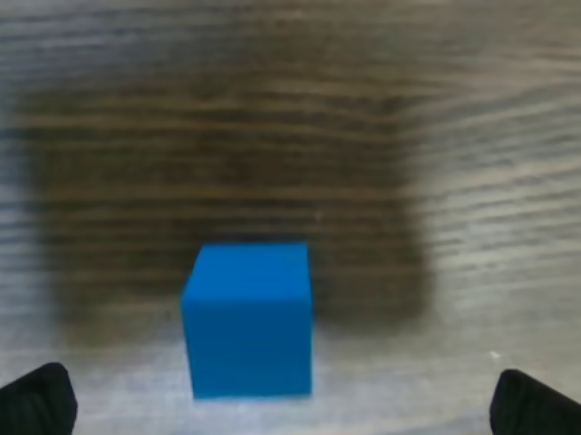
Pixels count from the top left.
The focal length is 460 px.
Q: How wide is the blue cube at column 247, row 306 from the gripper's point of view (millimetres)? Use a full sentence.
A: The span of the blue cube at column 247, row 306 from edge to edge is 25 millimeters.
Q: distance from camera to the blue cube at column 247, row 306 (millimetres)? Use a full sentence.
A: The blue cube at column 247, row 306 lies at roughly 88 millimeters from the camera.
